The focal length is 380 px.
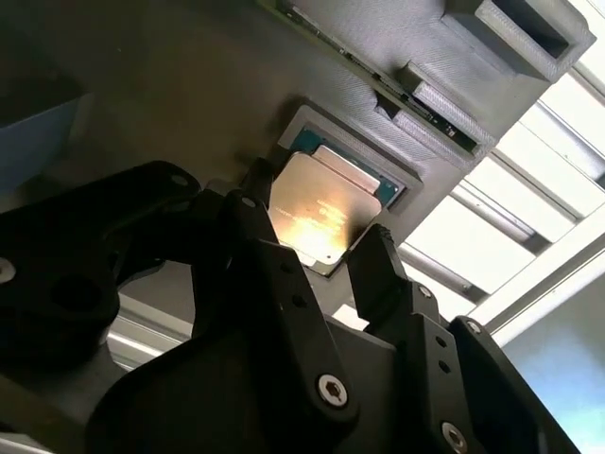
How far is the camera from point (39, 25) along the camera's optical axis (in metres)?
0.128

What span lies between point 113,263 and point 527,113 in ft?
0.520

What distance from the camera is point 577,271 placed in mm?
190

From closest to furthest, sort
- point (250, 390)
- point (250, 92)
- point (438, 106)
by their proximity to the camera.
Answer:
point (250, 390) < point (438, 106) < point (250, 92)

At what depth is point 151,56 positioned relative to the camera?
133mm

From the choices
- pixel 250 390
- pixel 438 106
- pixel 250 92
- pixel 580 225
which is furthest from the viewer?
pixel 580 225

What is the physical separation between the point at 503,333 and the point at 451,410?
0.167 metres

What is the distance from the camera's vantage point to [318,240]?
158 millimetres

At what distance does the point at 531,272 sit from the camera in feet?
0.631

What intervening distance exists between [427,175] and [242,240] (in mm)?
93

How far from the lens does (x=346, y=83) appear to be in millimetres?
138

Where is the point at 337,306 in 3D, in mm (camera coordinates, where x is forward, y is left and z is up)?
(193, -19, -42)

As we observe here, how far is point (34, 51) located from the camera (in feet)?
0.434

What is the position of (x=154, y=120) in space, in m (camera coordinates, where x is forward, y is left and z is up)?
(0.145, 0.057, 0.041)

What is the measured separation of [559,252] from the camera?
7.30 inches

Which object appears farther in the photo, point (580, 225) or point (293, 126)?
point (580, 225)

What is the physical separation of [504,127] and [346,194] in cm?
6.7

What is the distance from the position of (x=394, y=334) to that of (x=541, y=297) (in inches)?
5.62

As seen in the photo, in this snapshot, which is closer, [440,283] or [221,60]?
[221,60]

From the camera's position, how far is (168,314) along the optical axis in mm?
201

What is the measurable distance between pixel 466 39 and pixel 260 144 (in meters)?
0.083

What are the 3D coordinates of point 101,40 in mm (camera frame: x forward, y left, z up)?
(130, 71, 66)
